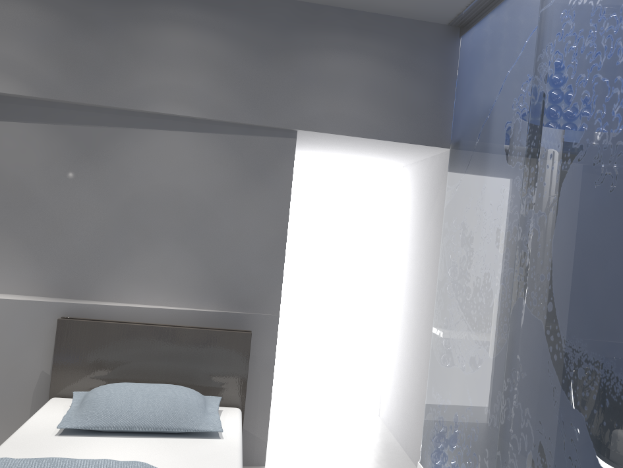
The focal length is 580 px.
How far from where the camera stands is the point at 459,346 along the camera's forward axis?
3.13 metres

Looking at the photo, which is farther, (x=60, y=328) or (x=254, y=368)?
(x=254, y=368)

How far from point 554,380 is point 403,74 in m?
2.07

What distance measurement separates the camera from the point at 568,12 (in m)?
2.30

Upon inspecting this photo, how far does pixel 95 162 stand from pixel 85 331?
0.95 metres

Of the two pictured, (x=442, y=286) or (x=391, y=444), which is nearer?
(x=442, y=286)

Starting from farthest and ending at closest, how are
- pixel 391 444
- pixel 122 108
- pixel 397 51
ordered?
1. pixel 391 444
2. pixel 397 51
3. pixel 122 108

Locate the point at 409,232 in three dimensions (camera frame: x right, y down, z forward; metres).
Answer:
(0.72, -0.01, 4.31)

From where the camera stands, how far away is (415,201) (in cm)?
424

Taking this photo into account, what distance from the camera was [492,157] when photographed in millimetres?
2943

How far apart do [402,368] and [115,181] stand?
232cm

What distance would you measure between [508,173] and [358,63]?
123 cm

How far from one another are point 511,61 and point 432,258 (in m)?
1.37

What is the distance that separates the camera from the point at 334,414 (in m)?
4.61

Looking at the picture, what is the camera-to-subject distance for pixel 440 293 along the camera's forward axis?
348 cm

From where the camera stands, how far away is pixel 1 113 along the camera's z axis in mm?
3262

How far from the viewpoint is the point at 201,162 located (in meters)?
3.40

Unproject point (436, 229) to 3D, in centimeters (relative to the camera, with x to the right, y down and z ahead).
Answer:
(80, -3, 374)

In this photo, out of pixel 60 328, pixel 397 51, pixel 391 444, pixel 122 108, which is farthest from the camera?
pixel 391 444

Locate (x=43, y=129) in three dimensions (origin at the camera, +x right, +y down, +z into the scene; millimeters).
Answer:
(-1503, -585, 3292)

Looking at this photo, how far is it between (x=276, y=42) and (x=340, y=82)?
17.2 inches

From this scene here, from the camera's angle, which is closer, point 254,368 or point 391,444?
point 254,368

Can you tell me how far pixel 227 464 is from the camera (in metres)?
2.41
